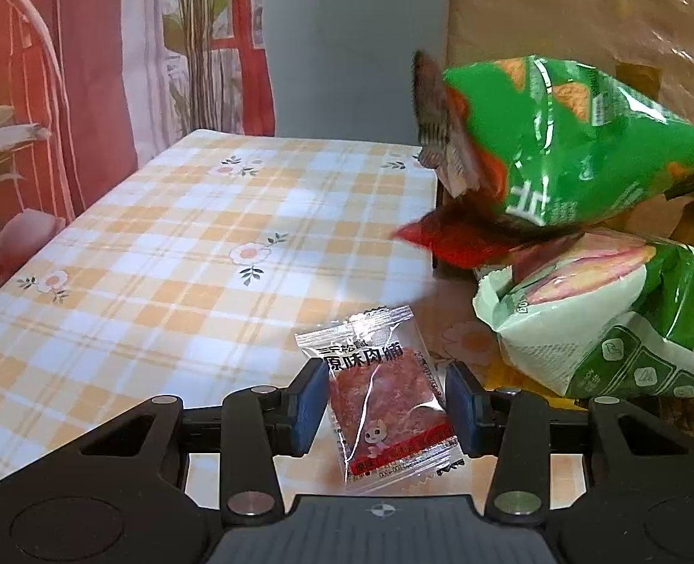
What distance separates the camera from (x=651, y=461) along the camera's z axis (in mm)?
60

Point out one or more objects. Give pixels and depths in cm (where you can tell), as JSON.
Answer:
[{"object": "small jerky packet", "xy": [378, 400]}, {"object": "tablecloth", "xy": [163, 239], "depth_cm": 35.4}]

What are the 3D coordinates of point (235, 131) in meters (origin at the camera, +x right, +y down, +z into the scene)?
(-0.201, -0.262, 0.754)

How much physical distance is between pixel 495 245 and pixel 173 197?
34.0 cm

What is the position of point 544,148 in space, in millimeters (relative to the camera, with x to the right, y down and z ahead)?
(69, -47, 144)

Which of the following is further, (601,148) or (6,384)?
(6,384)

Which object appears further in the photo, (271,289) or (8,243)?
(8,243)

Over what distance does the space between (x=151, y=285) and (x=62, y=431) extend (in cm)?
13.0

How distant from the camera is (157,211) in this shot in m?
0.395

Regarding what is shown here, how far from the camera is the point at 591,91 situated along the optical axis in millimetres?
140

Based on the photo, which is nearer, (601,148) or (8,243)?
(601,148)

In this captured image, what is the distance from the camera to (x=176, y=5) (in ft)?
1.693

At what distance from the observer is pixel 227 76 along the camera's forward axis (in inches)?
27.00

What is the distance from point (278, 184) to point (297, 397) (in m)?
0.356

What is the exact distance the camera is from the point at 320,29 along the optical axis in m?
1.100

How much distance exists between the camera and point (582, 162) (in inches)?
5.57

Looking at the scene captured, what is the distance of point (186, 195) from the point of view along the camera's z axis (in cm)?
41.9

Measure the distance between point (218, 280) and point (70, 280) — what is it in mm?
129
